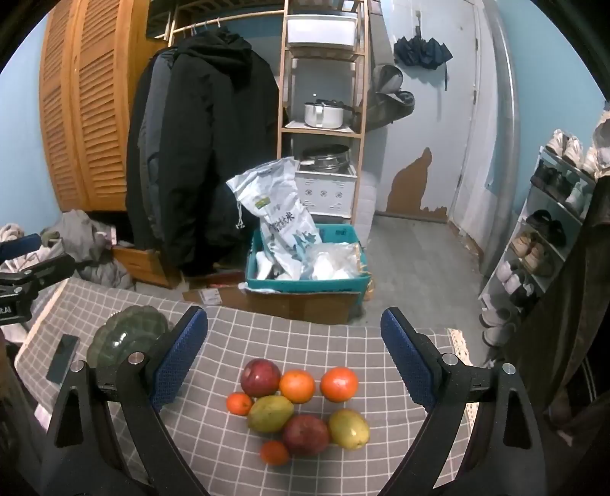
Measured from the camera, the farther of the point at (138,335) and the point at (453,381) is the point at (138,335).
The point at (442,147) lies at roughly 1.339 metres from the camera.
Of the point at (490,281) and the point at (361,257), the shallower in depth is the point at (361,257).
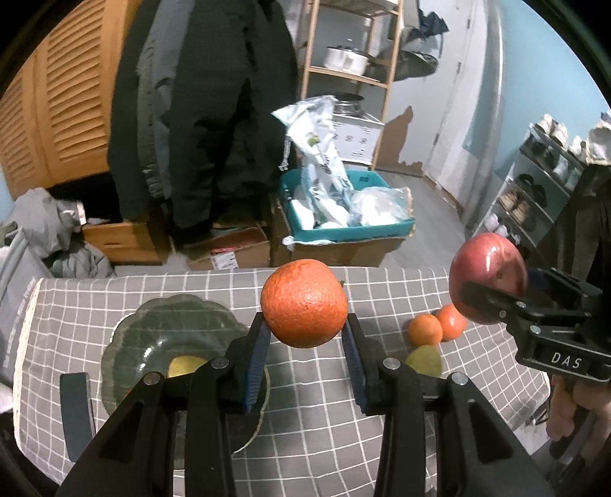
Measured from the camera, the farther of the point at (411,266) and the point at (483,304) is the point at (411,266).
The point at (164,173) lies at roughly 0.449 metres from the camera.
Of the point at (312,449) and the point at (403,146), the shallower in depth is the point at (312,449).
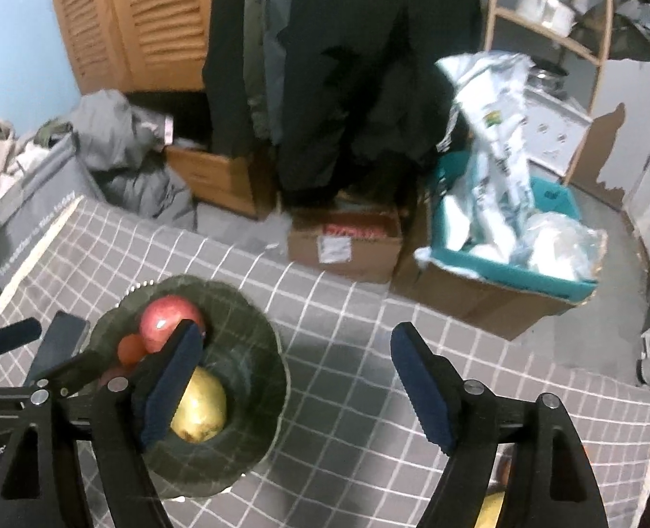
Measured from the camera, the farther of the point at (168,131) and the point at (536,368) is the point at (168,131).
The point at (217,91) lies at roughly 0.476 metres from the camera.
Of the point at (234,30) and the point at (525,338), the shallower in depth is the point at (234,30).
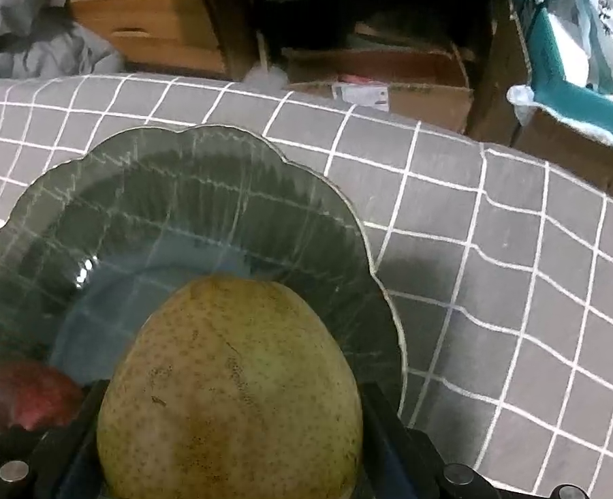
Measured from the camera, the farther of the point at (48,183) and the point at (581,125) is the point at (581,125).
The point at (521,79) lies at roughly 0.348 metres from the camera.
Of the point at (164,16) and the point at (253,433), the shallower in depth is the point at (253,433).
